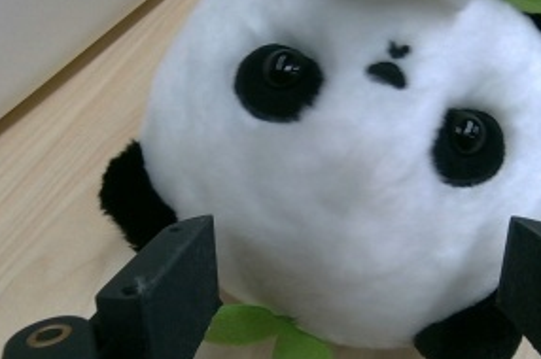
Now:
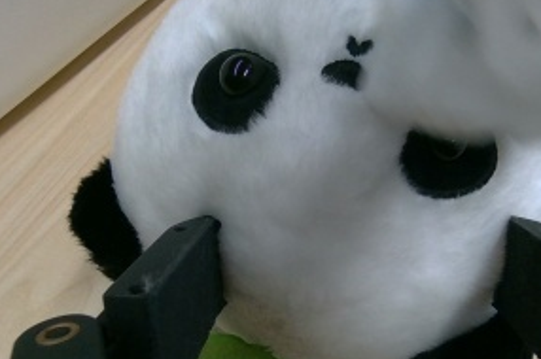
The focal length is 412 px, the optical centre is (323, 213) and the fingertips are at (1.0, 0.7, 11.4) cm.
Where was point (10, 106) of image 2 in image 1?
[25, 94]
